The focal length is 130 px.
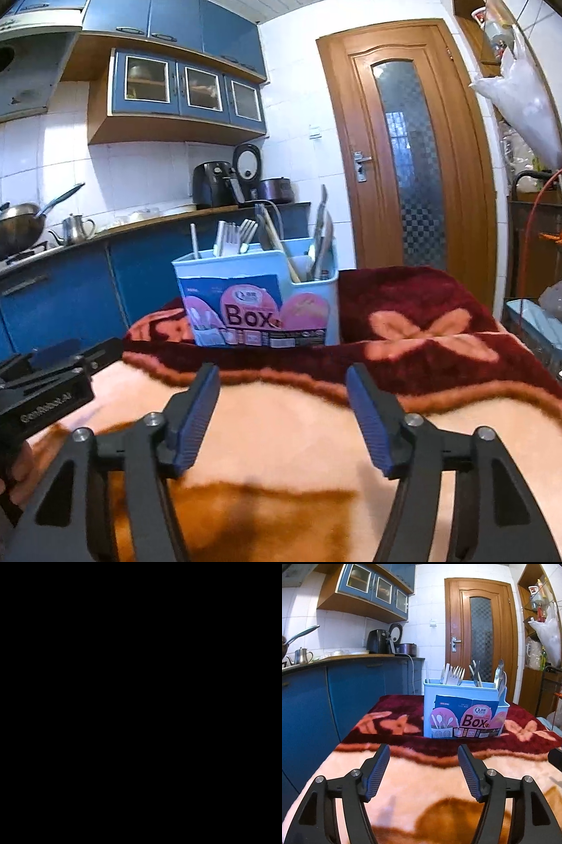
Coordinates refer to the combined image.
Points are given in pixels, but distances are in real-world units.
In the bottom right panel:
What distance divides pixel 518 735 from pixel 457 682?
0.652 ft

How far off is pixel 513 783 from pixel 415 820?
110 millimetres

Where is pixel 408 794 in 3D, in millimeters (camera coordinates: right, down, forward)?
(-17, 113, 139)

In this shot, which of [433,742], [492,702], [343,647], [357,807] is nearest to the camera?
[357,807]

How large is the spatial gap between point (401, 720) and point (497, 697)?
0.776 ft

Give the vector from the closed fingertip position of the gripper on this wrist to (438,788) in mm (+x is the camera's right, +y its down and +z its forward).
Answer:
(18, 68, 19)

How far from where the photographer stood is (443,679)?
285 mm

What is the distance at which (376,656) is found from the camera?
80.4 cm

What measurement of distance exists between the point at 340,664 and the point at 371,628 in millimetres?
1042

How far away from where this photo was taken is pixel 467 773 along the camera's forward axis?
0.083 m

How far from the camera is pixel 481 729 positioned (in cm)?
25.0

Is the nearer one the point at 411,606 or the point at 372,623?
the point at 372,623

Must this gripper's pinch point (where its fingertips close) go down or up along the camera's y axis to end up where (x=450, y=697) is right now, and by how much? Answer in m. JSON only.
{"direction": "up", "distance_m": 0.052}

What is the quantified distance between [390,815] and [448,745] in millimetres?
162

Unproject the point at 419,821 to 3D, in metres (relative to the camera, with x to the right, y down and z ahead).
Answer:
(-0.003, 0.125, 0.101)

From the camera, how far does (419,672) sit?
157.2cm

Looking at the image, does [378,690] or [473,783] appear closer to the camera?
[473,783]

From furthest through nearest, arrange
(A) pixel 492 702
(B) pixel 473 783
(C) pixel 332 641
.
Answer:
1. (C) pixel 332 641
2. (A) pixel 492 702
3. (B) pixel 473 783

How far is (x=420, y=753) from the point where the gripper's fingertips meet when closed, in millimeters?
96

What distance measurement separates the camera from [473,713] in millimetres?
231

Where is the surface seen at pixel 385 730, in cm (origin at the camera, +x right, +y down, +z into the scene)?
(-9.0, 6.6, 31.7)

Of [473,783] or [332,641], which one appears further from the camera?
[332,641]

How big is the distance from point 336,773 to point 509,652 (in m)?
1.681

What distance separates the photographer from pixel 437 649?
1.496m

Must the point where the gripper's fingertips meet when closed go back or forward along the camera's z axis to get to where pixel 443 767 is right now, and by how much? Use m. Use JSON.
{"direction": "forward", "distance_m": 0.056}

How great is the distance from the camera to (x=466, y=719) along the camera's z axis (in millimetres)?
238

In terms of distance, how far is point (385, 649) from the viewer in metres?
1.148
